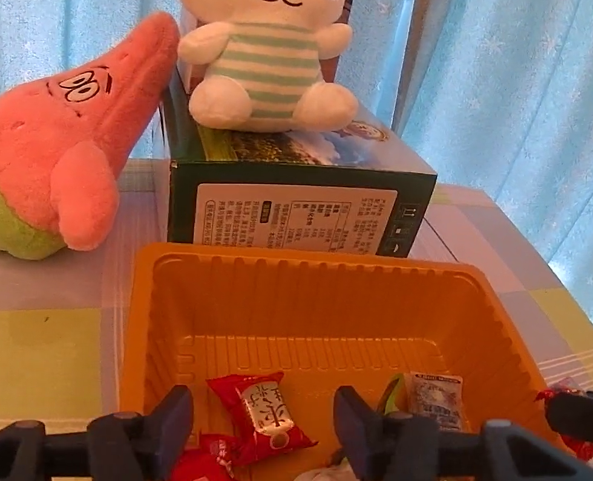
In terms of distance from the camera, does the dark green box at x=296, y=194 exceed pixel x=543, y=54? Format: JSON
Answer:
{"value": false}
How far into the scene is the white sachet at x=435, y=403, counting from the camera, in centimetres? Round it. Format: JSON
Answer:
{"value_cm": 29}
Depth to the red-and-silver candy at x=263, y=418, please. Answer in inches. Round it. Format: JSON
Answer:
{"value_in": 9}
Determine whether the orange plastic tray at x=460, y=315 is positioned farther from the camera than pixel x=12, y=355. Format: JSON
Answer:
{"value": true}
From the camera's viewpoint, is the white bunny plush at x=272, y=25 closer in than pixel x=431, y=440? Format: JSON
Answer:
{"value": false}
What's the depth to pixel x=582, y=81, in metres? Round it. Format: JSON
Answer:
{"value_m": 0.59}
